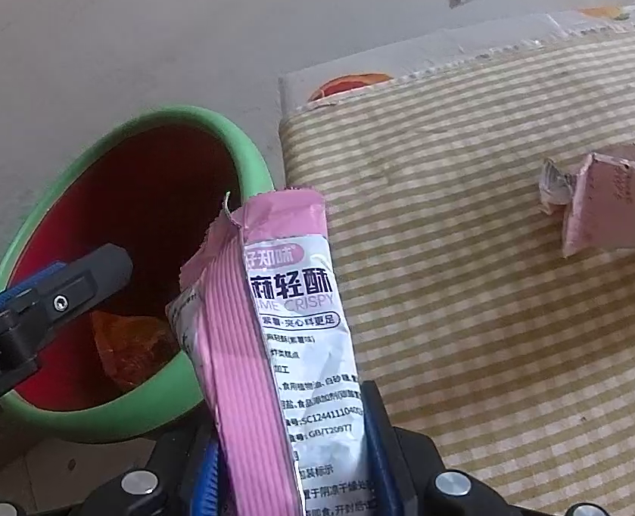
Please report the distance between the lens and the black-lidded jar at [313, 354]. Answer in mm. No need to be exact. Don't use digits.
Not in this picture
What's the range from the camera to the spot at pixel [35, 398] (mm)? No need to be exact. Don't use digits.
Two hundred sixty-nine millimetres
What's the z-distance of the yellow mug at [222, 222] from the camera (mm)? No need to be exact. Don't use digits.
Not in the image
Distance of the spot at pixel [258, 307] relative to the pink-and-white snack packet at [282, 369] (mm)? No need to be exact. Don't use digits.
Sixteen millimetres
